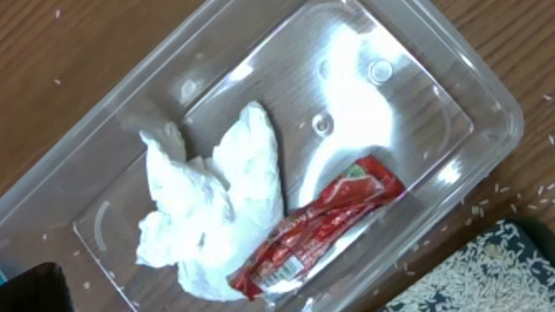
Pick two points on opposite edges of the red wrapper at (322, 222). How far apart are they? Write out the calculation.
Physical size ≈ 13.1 cm
Edge pixels: (240, 291), (387, 169)
Size in pixels = sqrt((387 - 240)^2 + (291 - 169)^2) = 191 px
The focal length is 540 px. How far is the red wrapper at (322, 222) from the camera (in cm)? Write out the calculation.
Depth = focal length * physical size / size in pixels = 540 * 13.1 / 191 = 37.0 cm
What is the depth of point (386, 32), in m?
0.410
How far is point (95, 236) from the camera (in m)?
0.426
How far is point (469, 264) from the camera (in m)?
0.384
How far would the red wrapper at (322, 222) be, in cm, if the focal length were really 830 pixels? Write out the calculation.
Depth = focal length * physical size / size in pixels = 830 * 13.1 / 191 = 56.9 cm
